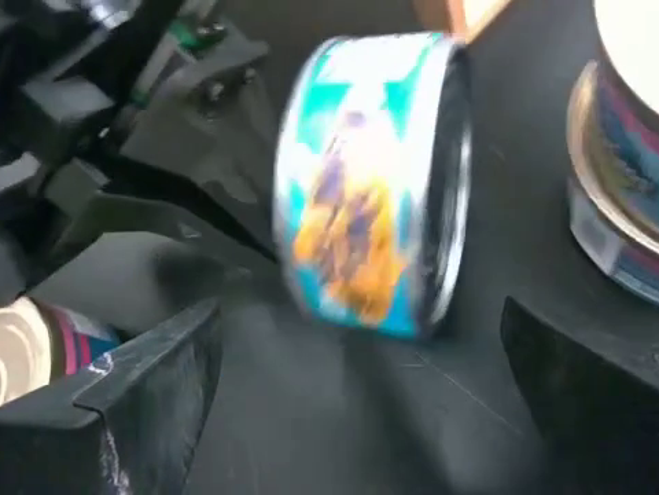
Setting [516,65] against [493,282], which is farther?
[516,65]

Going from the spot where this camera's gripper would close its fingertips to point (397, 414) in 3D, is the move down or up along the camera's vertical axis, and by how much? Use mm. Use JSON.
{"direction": "down", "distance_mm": 40}

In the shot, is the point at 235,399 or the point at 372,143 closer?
the point at 372,143

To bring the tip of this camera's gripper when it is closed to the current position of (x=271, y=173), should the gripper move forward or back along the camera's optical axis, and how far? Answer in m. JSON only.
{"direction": "forward", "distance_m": 0.031}

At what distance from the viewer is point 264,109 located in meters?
0.149

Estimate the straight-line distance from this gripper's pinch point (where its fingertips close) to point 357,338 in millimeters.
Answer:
62

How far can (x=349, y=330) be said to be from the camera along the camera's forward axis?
0.567 feet

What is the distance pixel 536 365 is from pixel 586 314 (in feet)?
0.219

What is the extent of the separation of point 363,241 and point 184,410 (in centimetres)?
5.1

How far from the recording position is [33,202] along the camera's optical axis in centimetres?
14.8

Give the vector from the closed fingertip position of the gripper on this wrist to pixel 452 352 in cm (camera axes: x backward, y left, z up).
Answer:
(-4.5, -3.1, -1.9)

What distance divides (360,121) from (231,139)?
0.152 feet

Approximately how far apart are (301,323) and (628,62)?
0.445 feet

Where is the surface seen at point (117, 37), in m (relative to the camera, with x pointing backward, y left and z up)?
(-0.112, 0.054, 0.053)

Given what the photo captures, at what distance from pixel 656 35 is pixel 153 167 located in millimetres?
129

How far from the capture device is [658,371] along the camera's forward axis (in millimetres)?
67

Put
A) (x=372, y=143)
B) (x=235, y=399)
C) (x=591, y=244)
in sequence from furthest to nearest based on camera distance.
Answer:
(x=235, y=399) > (x=591, y=244) > (x=372, y=143)

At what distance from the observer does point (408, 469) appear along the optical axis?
146 millimetres

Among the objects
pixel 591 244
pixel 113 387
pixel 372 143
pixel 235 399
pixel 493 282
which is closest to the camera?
pixel 113 387

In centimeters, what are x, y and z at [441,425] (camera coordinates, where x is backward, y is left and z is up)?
(-14.7, -3.7, -5.9)

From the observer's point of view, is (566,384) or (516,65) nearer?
(566,384)

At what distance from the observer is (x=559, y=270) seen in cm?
15.1

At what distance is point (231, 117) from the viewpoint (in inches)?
5.21

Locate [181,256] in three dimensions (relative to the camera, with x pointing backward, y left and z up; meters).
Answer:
(-0.217, 0.072, -0.004)

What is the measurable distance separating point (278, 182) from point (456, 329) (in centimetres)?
8.7

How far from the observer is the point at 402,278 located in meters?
0.104

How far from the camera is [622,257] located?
0.120 meters
